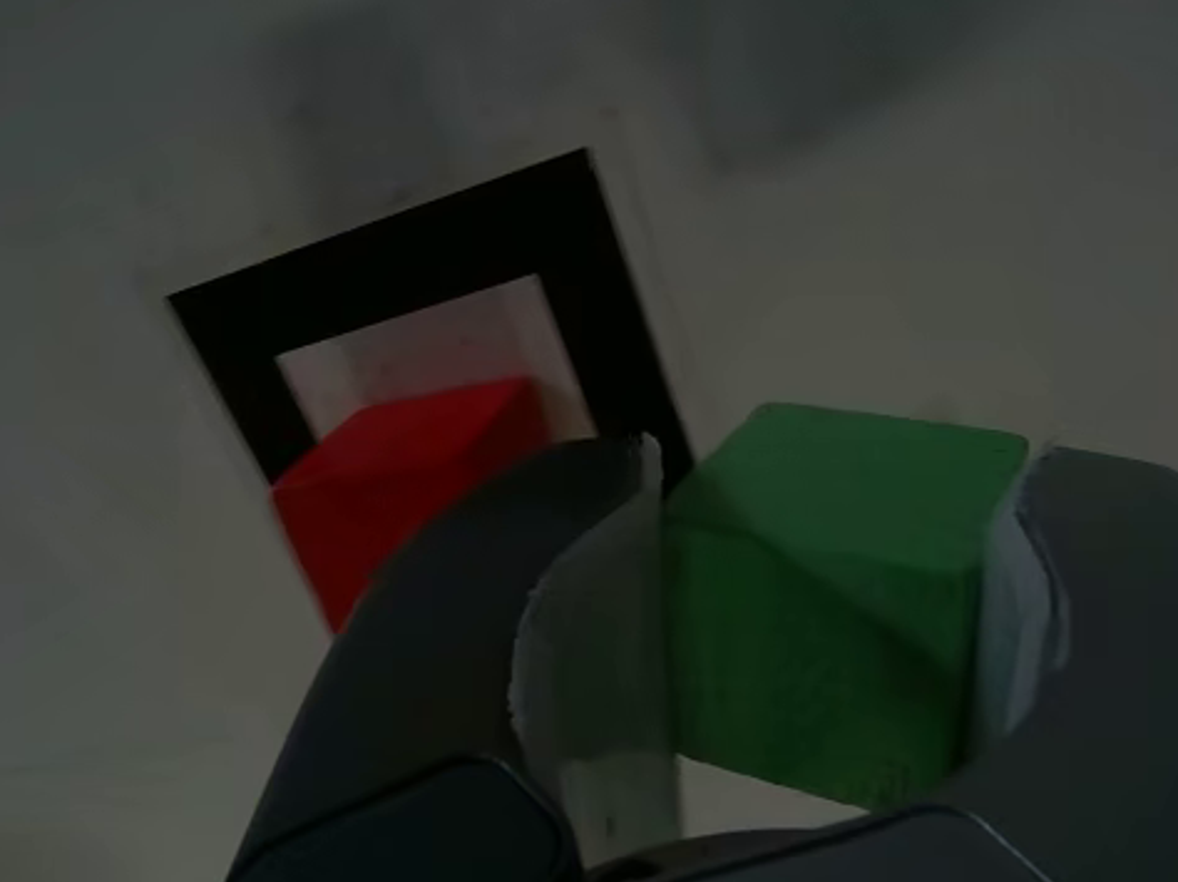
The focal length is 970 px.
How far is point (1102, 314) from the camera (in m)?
0.171
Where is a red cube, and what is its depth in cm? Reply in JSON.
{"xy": [403, 458], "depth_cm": 17.0}
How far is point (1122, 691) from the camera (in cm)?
6.8
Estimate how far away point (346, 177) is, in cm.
18.3
